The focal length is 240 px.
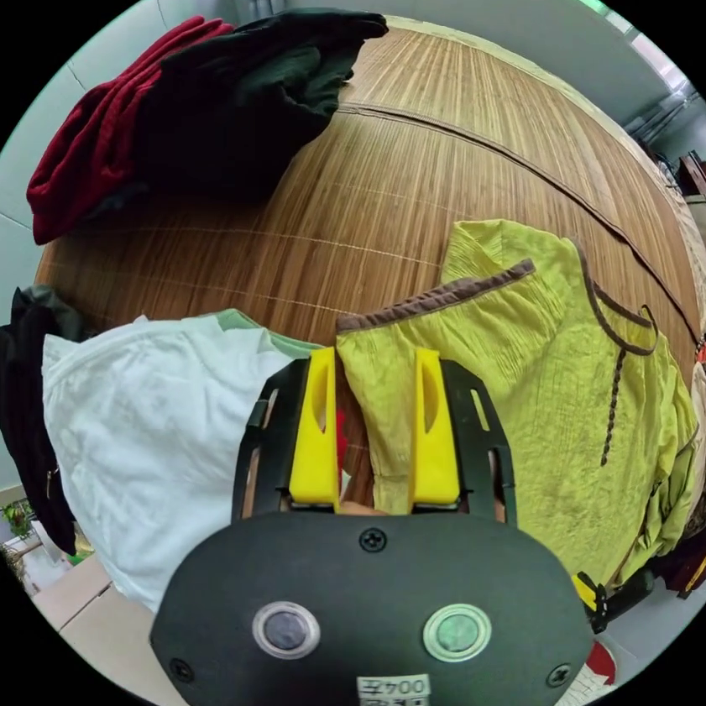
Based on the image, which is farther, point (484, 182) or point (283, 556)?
point (484, 182)

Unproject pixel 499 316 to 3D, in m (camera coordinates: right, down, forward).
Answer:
(0.152, -0.038, 0.214)

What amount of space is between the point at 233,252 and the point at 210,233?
0.051 metres

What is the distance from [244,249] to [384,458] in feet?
0.903

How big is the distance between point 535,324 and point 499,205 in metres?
0.179

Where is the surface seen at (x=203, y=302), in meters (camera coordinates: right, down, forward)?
(-0.177, -0.059, 0.245)

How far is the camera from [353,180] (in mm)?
249

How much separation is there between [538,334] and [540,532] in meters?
0.309

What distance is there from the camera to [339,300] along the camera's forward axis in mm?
244

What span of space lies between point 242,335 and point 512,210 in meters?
0.370

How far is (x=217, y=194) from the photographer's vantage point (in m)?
0.230

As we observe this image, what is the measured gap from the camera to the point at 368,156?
0.251 meters

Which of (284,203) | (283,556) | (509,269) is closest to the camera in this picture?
(283,556)

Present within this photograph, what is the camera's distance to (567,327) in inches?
9.17

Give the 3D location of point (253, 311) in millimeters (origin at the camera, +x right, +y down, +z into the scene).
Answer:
(-108, -45, 244)

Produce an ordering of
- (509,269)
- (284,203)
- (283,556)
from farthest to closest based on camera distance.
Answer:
(284,203) → (509,269) → (283,556)

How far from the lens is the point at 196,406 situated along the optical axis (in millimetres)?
153

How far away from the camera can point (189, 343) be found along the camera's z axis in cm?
17.0

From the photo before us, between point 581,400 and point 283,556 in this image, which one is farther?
point 581,400

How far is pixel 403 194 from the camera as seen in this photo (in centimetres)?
24.8

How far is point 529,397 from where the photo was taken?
0.760ft

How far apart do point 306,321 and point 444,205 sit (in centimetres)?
22.0
